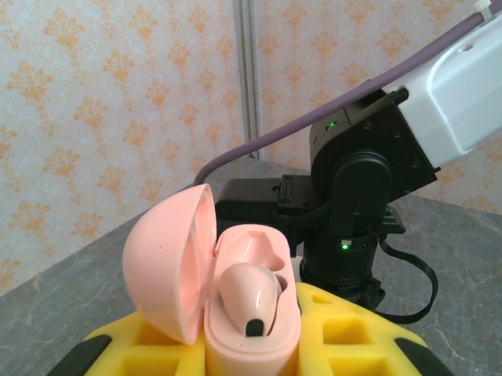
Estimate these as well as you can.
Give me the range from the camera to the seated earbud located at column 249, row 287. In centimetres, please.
I'd estimate 6.0 centimetres.
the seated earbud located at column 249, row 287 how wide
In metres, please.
About 0.011 metres.
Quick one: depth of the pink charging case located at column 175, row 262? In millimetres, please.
Depth: 55 millimetres.
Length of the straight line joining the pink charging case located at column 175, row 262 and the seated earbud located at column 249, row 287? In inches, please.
About 0.6 inches apart.
